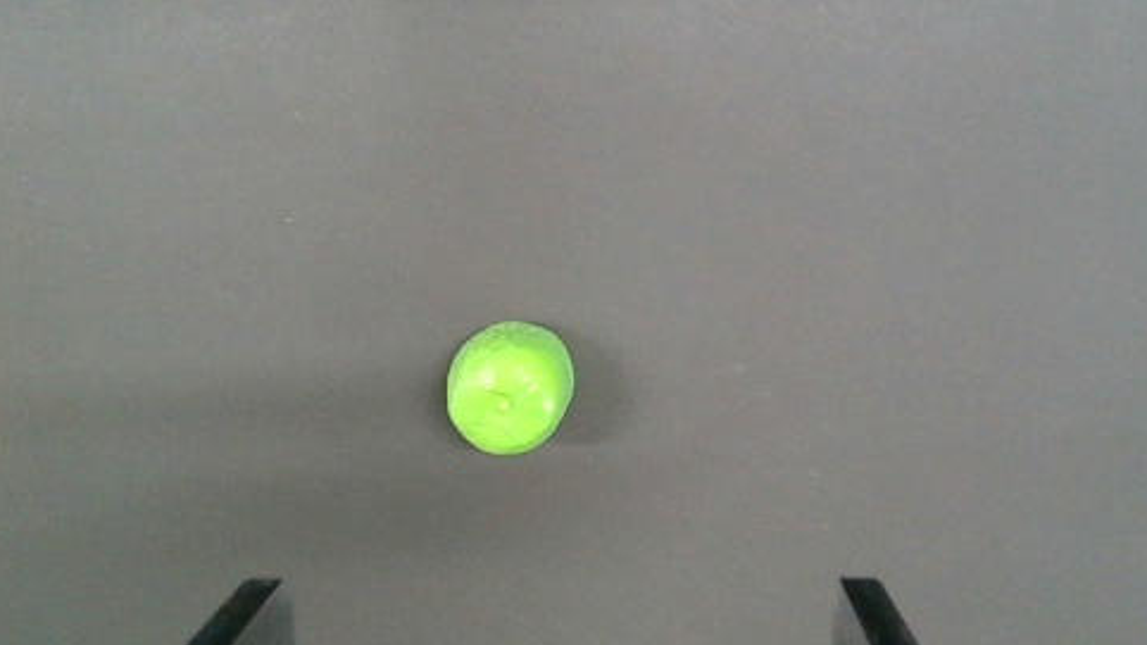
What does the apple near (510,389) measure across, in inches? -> 2.9
